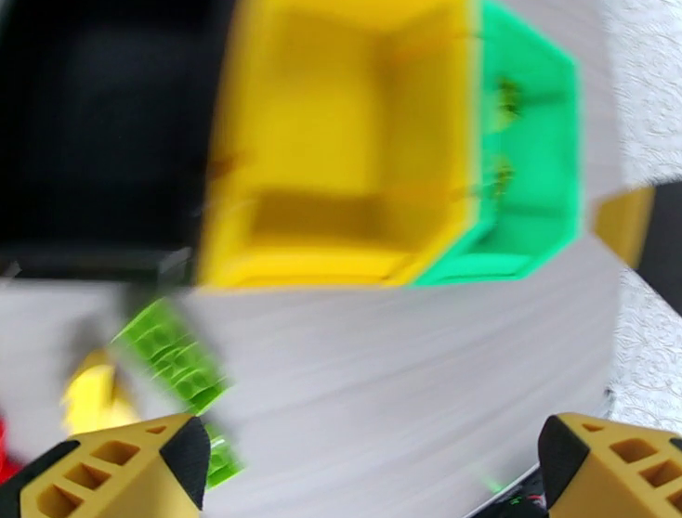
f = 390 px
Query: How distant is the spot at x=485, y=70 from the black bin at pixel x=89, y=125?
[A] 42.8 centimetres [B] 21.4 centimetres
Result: [B]
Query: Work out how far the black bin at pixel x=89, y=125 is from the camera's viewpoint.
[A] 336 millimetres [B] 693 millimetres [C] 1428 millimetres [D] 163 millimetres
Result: [D]
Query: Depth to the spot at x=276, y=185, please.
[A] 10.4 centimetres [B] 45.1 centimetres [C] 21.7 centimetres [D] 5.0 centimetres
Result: [C]
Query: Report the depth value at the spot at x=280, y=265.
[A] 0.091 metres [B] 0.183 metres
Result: [B]
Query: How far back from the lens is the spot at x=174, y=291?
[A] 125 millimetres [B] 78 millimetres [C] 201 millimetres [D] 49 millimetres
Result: [C]
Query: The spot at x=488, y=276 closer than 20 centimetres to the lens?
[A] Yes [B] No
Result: [B]
